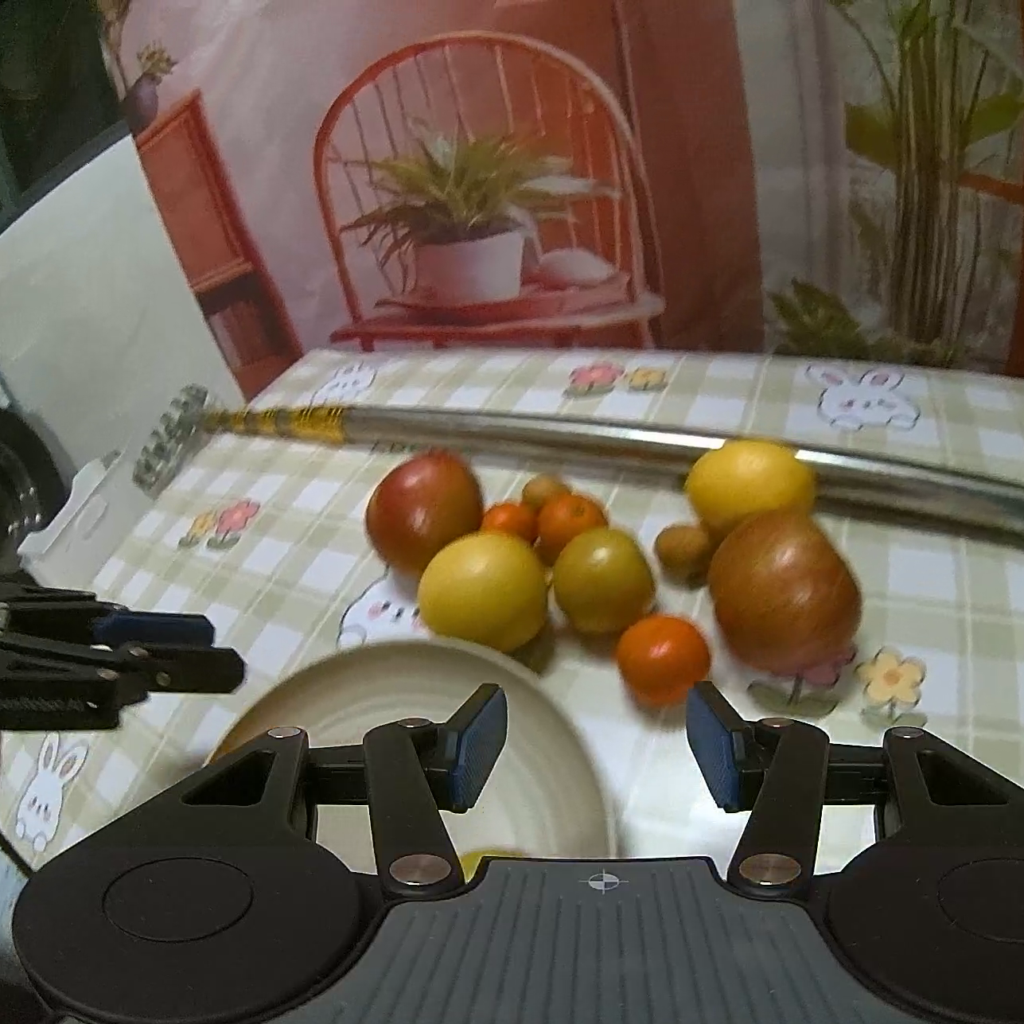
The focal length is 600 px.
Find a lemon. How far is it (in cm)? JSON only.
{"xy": [484, 590], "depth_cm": 24.6}
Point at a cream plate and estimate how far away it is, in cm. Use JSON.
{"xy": [542, 802], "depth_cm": 21.2}
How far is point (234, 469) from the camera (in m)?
0.454
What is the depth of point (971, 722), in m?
0.203
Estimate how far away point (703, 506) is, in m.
0.273
